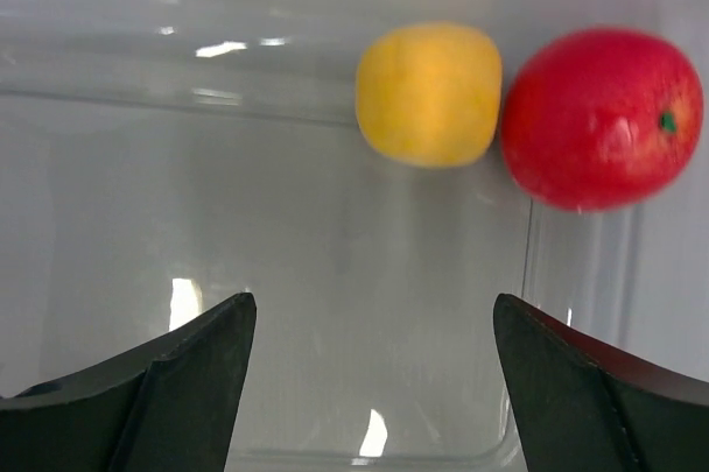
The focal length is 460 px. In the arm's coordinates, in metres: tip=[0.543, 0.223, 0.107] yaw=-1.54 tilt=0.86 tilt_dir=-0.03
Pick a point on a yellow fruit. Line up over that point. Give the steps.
Yellow fruit: pixel (428, 77)
Spot straight below the gripper: (362, 281)
Offset right in the picture ≈ 0.024 m
Offset up in the picture ≈ 0.085 m
Picture right, in the arm's axes = (cos(yaw), sin(yaw)) = (cos(-1.54), sin(-1.54)) = (0.031, -1.000)
Picture up, in the arm's axes = (-sin(yaw), cos(yaw)) = (1.000, 0.031)
Move = offset right · picture right + offset up · picture up = 0.024 · (0.031, -1.000) + 0.085 · (1.000, 0.031) = (0.086, -0.021) m
New position = tip + move = (0.543, 0.223) + (0.086, -0.021) = (0.629, 0.202) m
Distance to move = √(0.086² + (-0.021)²) = 0.089 m
Already lined up (within 0.02 m)? 0.089 ≥ 0.02, so no
